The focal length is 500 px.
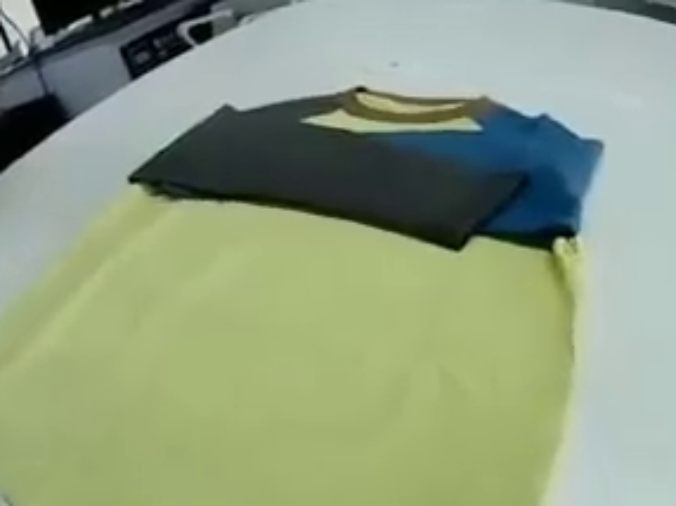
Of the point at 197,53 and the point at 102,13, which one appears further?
the point at 102,13

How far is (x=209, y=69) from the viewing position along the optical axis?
2.323 ft

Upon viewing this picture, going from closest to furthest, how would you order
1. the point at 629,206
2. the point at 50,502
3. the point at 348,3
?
the point at 50,502, the point at 629,206, the point at 348,3

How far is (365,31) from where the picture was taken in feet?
2.41

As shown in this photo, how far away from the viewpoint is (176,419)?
0.21 m

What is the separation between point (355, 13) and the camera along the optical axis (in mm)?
884

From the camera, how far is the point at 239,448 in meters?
0.19

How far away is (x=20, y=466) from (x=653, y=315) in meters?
0.33

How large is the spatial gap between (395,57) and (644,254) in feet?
1.39

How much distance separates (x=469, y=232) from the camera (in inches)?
10.89

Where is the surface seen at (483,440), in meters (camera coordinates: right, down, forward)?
(0.057, 0.070, 0.176)

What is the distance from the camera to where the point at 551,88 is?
0.46m

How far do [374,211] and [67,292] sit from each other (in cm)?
21.2

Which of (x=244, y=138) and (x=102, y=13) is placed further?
(x=102, y=13)

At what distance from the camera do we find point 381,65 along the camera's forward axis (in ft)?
1.86

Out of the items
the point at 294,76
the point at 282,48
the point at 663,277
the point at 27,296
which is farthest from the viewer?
the point at 282,48

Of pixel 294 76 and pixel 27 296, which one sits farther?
pixel 294 76

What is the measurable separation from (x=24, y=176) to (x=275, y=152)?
1.247 ft

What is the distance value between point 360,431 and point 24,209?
45.1cm

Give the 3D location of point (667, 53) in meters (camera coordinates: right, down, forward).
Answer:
(0.487, -0.334, 0.592)

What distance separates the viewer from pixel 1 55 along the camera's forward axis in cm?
432.7

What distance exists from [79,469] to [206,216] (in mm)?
196

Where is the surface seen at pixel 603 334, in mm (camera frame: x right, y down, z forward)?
(125, 32, 209)
